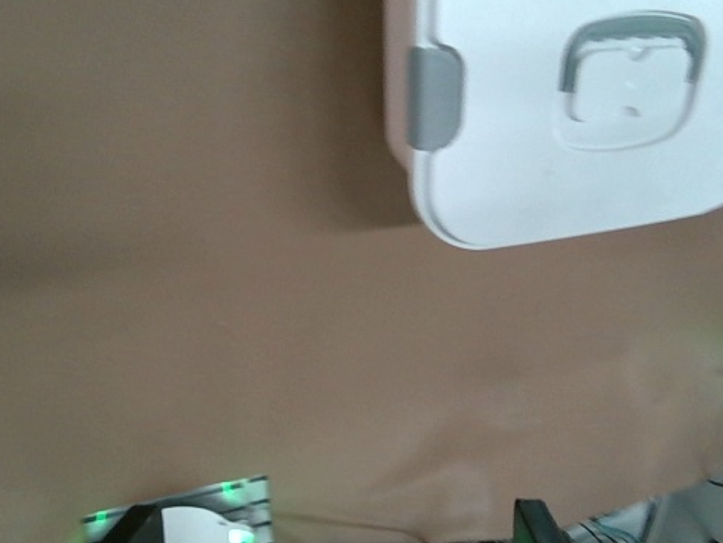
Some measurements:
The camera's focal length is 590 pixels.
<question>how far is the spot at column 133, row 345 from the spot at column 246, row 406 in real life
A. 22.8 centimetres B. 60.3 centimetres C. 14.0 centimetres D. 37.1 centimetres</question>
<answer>C. 14.0 centimetres</answer>
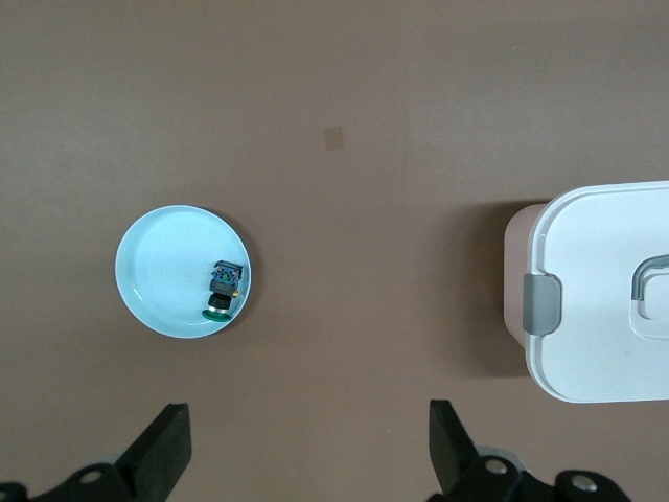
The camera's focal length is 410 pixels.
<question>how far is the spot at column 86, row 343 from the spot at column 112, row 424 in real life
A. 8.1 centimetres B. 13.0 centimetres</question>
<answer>B. 13.0 centimetres</answer>
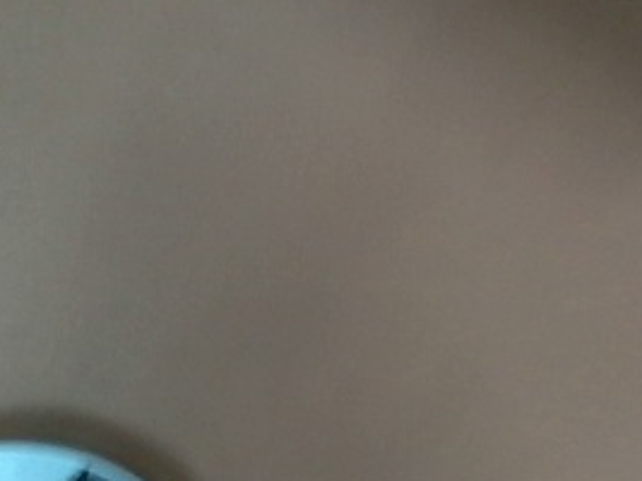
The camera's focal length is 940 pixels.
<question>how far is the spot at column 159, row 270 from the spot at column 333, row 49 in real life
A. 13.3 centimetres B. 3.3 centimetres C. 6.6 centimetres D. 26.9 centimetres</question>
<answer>A. 13.3 centimetres</answer>
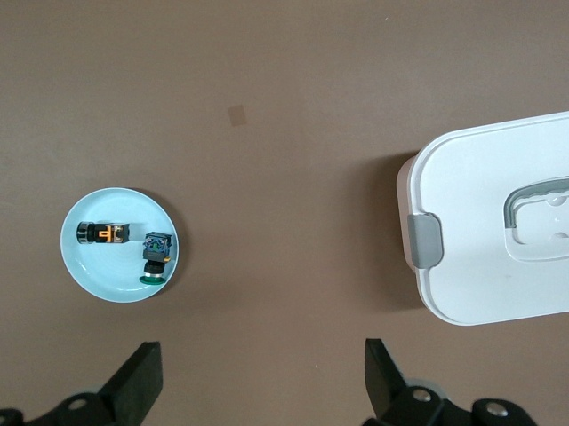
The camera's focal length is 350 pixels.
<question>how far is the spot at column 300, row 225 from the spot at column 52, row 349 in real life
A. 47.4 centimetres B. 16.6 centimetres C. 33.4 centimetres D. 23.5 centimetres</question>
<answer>A. 47.4 centimetres</answer>
